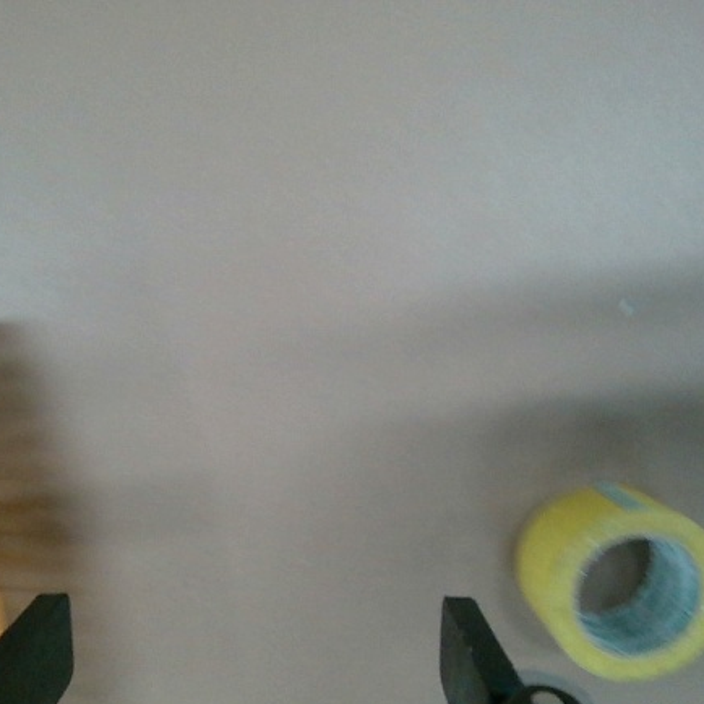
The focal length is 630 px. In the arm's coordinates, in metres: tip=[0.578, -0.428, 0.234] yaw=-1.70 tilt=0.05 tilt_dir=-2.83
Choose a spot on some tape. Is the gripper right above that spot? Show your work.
Tape: at (649, 636)
Where the gripper would land: (271, 445)
Gap right in the picture ≈ 0.229 m
Gap up in the picture ≈ -0.115 m
Picture right, in the arm's axes = (cos(yaw), sin(yaw)) = (cos(-1.70), sin(-1.70)) = (-0.129, -0.992)
Picture up, in the arm's axes = (-sin(yaw), cos(yaw)) = (0.992, -0.129)
Move = gap right · picture right + gap up · picture up = 0.229 · (-0.129, -0.992) + (-0.115) · (0.992, -0.129) = (-0.144, -0.212) m
Goal = tip + move = (0.578, -0.428) + (-0.144, -0.212) = (0.434, -0.640) m
Distance to move = √((-0.144)² + (-0.212)²) = 0.256 m
Lined up (within 0.02 m)? 0.256 ≥ 0.02, so no
